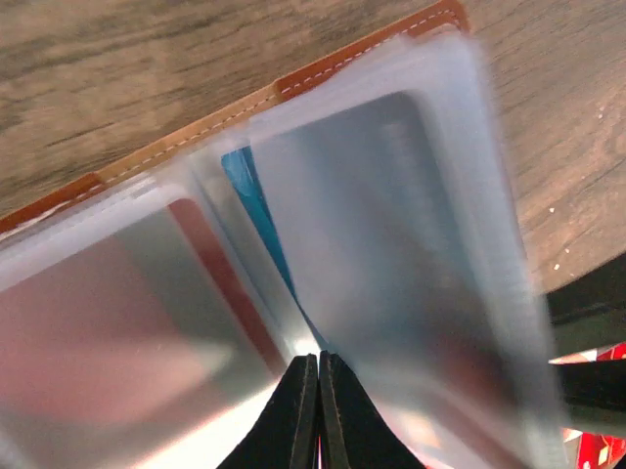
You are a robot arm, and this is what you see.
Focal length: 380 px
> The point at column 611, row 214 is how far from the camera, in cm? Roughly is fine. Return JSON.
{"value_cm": 18}
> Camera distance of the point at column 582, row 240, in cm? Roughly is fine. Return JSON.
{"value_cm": 17}
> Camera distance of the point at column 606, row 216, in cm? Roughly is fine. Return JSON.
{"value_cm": 18}
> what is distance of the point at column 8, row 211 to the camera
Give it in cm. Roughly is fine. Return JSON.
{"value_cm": 8}
